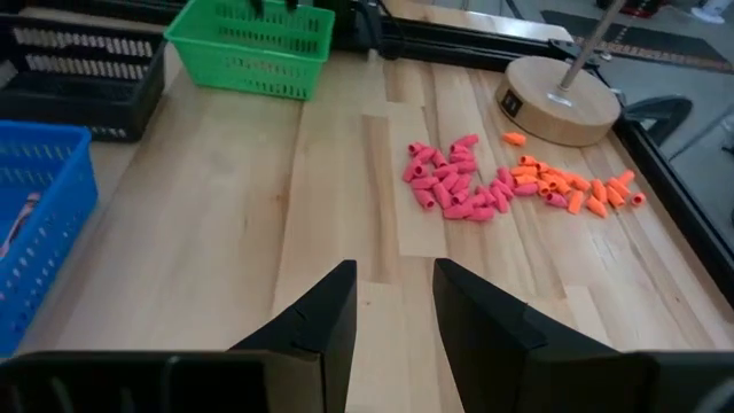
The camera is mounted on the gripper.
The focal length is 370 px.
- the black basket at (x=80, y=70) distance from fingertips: 41.4 cm
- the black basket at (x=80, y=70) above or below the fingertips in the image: above
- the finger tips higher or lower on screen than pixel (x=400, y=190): lower
